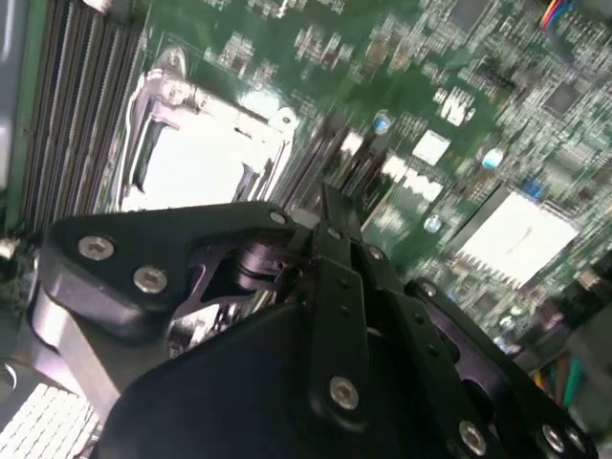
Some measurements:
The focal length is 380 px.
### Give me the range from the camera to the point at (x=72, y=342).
70 millimetres

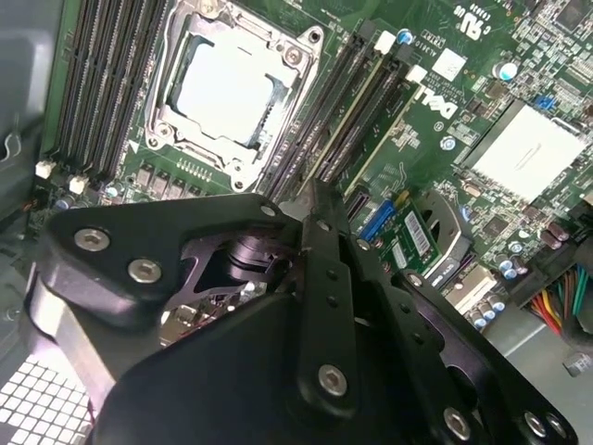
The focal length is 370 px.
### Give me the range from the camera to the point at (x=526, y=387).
94 millimetres

